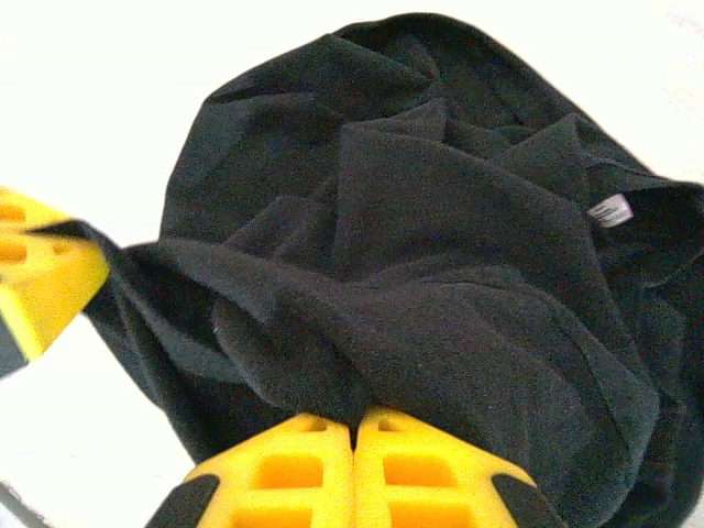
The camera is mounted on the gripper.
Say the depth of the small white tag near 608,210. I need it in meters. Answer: 0.239
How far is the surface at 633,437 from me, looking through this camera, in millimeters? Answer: 151
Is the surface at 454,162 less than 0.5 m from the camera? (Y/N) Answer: Y
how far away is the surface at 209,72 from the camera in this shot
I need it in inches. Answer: 13.9
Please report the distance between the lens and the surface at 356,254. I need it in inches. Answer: 9.1
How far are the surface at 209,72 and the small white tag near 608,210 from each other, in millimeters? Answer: 311
